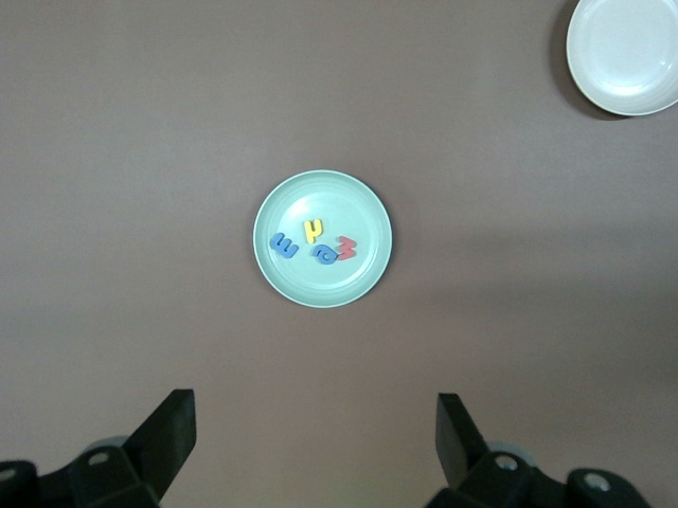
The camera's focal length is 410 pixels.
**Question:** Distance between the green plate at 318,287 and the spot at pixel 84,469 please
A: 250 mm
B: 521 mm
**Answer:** B

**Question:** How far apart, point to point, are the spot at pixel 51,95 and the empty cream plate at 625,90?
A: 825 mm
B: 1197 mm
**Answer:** A

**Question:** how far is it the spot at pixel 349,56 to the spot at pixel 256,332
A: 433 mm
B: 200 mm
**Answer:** A

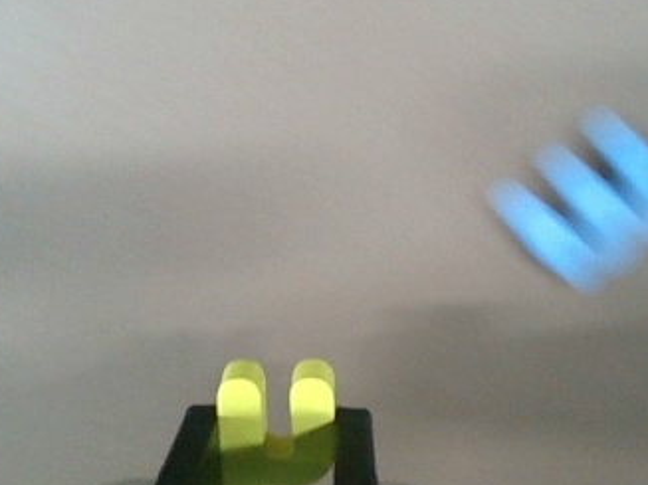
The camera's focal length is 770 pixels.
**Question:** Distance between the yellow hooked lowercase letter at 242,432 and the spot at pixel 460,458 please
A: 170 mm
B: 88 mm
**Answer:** B

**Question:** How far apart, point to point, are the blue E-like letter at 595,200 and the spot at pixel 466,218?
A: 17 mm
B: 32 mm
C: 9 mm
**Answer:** B

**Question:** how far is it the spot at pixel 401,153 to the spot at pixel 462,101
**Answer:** 20 mm

